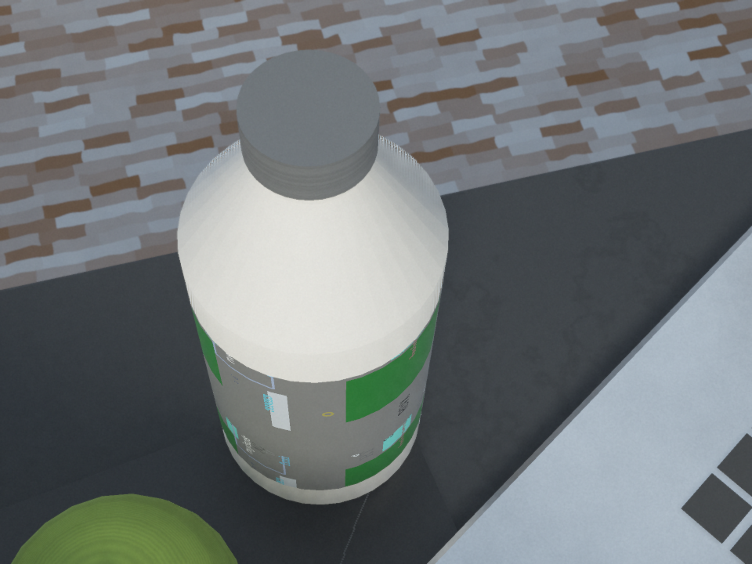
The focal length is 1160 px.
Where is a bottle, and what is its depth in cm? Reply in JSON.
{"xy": [315, 281], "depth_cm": 26.1}
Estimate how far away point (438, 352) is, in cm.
40.3
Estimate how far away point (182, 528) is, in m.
0.32
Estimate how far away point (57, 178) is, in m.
1.19
